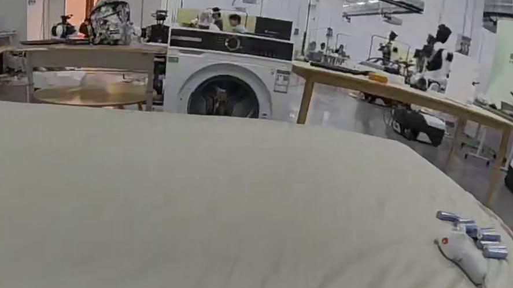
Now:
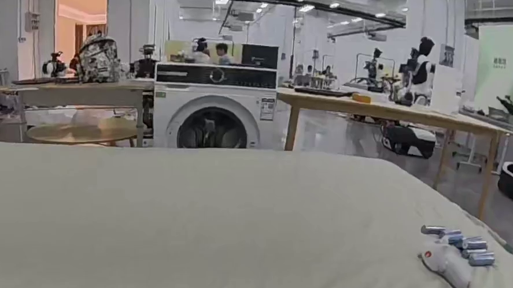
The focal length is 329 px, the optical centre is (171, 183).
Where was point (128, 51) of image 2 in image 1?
[140, 16]
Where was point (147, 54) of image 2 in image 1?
[160, 20]
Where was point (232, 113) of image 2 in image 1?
[245, 83]
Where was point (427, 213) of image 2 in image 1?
[441, 199]
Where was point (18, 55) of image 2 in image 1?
[27, 17]
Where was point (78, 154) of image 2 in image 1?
[86, 117]
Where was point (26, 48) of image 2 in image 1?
[36, 11]
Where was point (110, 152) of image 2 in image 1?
[119, 115]
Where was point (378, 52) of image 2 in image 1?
[393, 35]
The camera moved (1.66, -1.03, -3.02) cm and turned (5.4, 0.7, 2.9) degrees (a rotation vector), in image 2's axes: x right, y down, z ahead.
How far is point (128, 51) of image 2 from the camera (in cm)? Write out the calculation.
Match in image 1: (140, 16)
Lens distortion: too large to triangulate
Estimated depth ≈ 606.4 cm
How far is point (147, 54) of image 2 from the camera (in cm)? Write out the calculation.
Match in image 1: (160, 20)
Lens distortion: too large to triangulate
Estimated depth ≈ 279.9 cm
